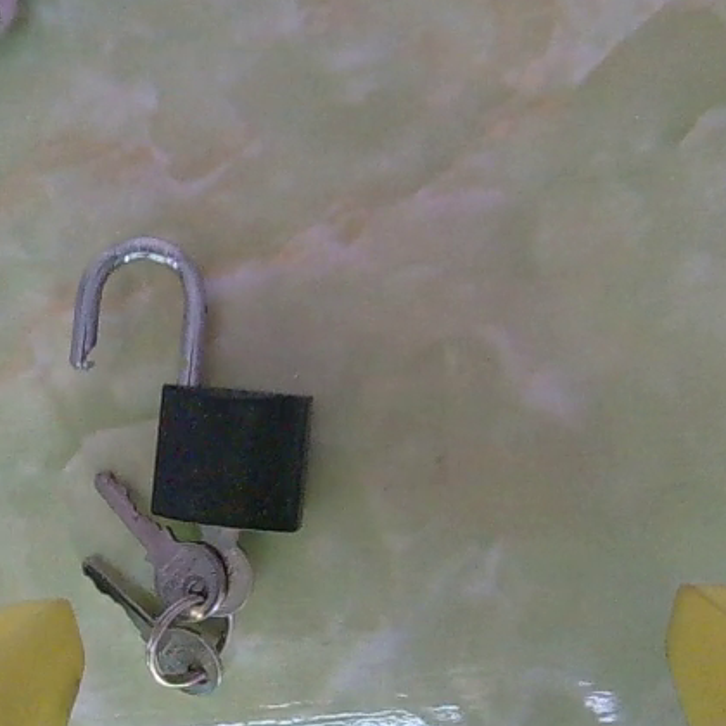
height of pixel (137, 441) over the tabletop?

0.0 centimeters.

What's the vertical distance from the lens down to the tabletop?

15.0 centimeters.

